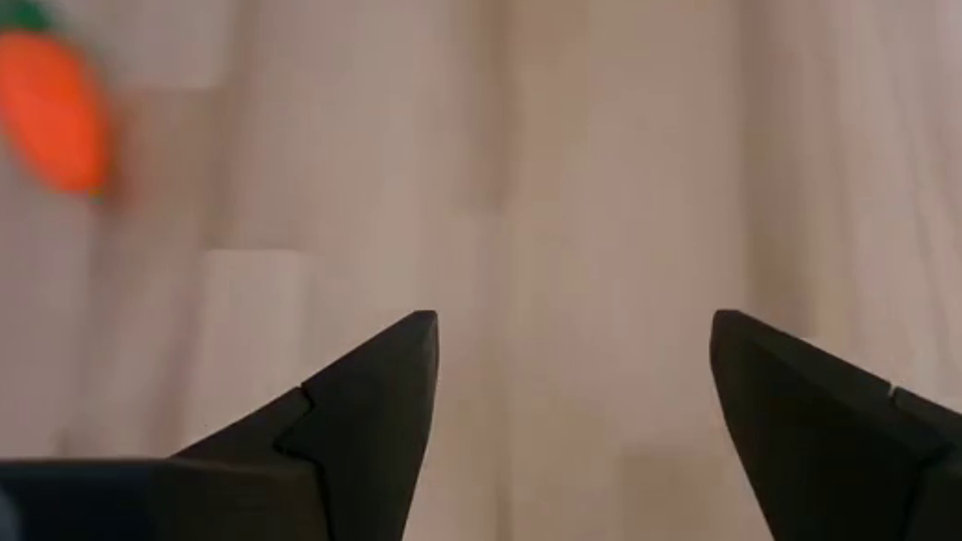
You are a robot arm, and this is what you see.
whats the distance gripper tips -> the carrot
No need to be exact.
Roughly 10in
